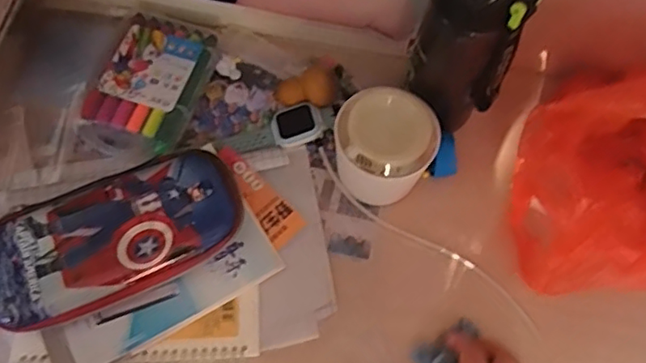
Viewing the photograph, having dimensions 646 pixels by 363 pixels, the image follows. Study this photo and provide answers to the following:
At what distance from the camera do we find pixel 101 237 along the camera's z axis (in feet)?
1.660

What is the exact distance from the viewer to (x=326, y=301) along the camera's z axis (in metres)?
0.535

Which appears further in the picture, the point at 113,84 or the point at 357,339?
the point at 113,84

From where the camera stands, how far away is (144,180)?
52.1 cm

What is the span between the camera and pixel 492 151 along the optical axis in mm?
601

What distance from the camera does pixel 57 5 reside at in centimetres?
63.8

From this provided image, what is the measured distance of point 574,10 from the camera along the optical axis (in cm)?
55.4

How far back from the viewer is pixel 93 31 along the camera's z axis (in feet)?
2.037

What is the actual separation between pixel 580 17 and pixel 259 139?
0.326 metres

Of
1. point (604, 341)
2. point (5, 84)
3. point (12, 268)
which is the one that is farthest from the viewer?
point (5, 84)

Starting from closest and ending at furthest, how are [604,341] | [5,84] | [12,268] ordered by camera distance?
[12,268], [604,341], [5,84]

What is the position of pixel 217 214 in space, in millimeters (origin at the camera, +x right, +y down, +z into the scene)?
(-91, 28, 513)

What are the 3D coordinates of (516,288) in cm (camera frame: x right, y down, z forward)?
(17.8, 9.8, 55.1)

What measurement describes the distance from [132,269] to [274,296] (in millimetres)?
123

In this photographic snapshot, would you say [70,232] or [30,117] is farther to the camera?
[30,117]

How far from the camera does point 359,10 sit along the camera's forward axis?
0.581 m

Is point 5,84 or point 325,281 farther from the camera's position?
point 5,84

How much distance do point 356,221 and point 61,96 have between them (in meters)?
0.310

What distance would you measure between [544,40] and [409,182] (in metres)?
0.197

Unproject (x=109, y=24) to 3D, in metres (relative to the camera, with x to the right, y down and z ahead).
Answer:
(-0.220, -0.162, 0.617)

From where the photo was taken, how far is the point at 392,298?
1.773 feet

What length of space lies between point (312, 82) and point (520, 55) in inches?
8.62

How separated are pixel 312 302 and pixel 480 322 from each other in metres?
0.152
